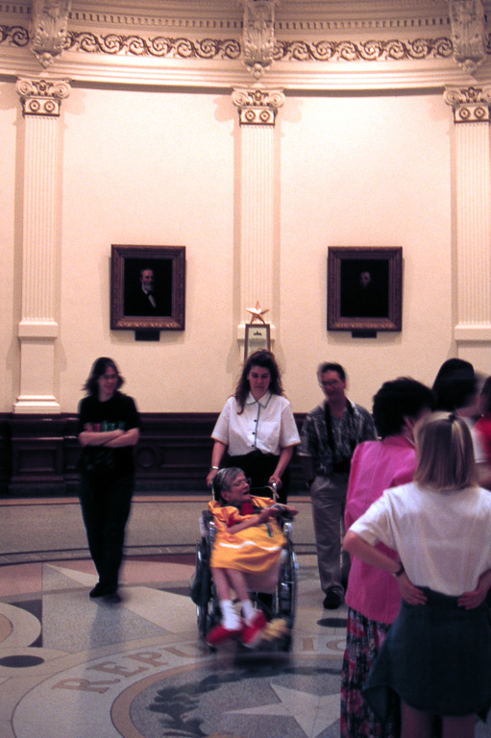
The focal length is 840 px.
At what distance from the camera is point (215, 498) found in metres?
5.21

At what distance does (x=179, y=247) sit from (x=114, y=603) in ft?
21.1

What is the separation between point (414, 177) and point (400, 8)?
227 centimetres

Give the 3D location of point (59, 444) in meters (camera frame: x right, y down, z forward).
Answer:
(-2.45, 0.99, 11.08)

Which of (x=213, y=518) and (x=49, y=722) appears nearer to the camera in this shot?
(x=49, y=722)

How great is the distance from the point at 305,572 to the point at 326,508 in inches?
44.3

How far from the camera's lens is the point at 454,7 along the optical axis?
11.2 meters

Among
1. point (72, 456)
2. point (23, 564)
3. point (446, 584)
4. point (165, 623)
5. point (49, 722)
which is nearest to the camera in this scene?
point (446, 584)

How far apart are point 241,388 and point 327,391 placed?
647 mm

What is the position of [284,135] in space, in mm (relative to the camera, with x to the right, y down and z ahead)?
(541, -3215, 11594)

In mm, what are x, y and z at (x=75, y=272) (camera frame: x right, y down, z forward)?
(-2282, -1295, 11320)

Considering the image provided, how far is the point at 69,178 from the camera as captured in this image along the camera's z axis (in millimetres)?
11352

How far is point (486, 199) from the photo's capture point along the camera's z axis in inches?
449

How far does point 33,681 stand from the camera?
4312 mm

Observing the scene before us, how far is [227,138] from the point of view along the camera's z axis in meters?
11.6

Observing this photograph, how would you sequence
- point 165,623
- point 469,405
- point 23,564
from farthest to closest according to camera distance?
point 23,564, point 165,623, point 469,405

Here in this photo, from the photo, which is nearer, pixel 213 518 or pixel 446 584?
pixel 446 584

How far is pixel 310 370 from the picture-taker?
37.8ft

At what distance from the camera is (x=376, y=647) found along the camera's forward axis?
3148mm

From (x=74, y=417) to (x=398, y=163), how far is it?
5.57 meters

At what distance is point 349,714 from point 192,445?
329 inches

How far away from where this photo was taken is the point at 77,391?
37.1 ft
